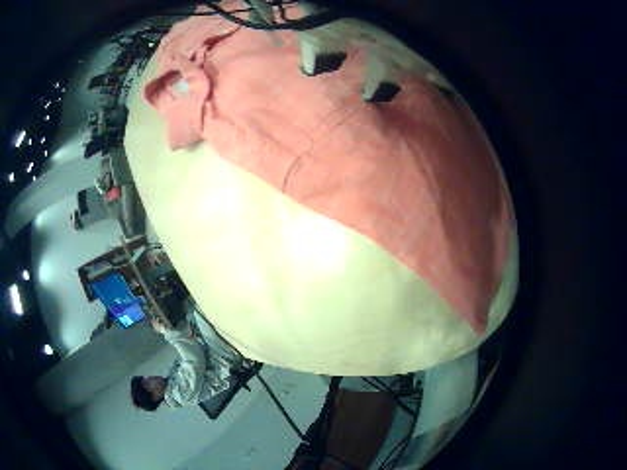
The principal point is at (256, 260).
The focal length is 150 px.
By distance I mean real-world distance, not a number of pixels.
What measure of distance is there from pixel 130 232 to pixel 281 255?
4110 millimetres

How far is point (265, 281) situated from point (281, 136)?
124mm

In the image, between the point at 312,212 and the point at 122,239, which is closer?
the point at 312,212

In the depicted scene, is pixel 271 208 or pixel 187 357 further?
pixel 187 357

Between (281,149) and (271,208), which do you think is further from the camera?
(271,208)

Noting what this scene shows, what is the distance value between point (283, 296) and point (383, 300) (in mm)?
88

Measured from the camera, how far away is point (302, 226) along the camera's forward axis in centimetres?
10.1

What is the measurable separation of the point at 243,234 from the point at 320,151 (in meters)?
0.094

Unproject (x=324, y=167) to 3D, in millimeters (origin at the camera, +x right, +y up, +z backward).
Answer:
(37, 51, -67)

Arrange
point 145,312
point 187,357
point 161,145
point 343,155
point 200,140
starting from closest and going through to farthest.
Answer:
1. point 343,155
2. point 200,140
3. point 161,145
4. point 187,357
5. point 145,312

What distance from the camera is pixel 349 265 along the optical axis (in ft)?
0.298

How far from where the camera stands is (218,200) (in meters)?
0.140

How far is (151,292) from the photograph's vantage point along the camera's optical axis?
833 millimetres

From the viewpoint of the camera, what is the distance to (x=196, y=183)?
14.9 cm

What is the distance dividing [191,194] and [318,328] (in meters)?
0.210

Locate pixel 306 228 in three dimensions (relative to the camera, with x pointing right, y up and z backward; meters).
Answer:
(0.036, 0.023, -0.099)

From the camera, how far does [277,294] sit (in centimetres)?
14.7

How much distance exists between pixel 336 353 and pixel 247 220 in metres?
0.167

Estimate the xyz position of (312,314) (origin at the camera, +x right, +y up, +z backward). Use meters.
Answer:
(0.053, -0.051, -0.129)

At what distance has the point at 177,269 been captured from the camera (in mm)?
315

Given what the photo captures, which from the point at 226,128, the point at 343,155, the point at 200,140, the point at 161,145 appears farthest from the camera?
the point at 161,145

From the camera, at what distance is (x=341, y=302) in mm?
105

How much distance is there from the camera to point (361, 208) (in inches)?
2.48
